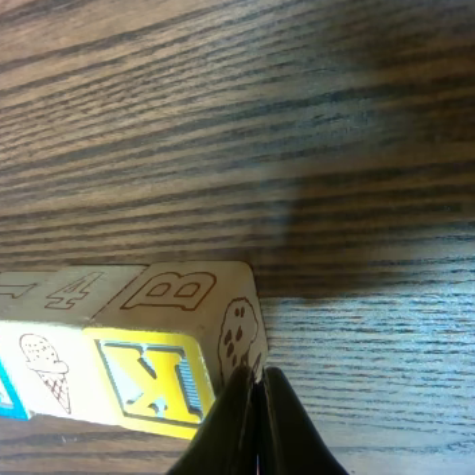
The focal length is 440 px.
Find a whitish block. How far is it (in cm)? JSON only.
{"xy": [39, 339], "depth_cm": 10.0}
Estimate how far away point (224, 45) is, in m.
0.089
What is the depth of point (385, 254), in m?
0.096
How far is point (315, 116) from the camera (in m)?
0.089
